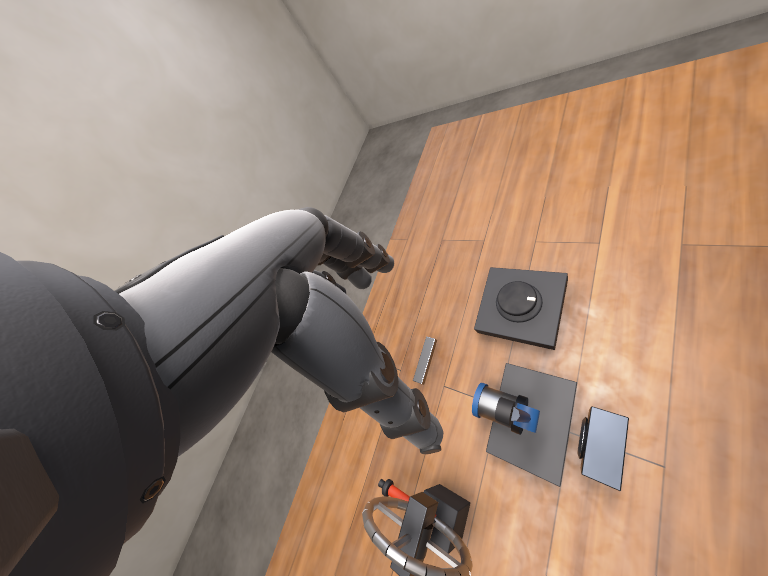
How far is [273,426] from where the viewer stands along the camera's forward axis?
2.05 metres

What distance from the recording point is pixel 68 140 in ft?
4.51

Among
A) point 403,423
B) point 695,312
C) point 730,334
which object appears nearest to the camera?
point 403,423

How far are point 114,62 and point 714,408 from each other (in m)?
2.63

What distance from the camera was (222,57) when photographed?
184.6 cm

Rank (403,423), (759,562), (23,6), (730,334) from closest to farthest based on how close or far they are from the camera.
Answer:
1. (403,423)
2. (759,562)
3. (730,334)
4. (23,6)

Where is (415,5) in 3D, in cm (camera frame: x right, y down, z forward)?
(21.1, -188.8, 185.6)

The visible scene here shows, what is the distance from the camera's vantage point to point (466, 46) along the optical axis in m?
1.98

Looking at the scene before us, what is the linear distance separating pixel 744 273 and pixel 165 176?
94.98 inches

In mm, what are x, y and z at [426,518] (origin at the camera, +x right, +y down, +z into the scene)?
(72, 392, 473)

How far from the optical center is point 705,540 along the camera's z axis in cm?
43.5

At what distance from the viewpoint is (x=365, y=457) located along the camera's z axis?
77.6cm

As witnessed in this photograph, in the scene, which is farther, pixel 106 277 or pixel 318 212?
pixel 106 277

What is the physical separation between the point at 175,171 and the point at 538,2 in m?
2.41

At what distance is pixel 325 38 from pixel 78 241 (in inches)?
88.82

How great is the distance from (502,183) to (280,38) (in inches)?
91.54

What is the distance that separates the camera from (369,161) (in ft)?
9.04

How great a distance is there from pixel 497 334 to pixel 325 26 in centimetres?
272.4

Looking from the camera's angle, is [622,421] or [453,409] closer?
[622,421]

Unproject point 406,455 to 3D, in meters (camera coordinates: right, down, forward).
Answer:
(0.058, 0.435, 0.721)

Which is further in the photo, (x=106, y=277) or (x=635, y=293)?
(x=106, y=277)

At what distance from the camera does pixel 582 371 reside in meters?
0.60

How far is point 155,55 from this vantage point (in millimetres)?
1586
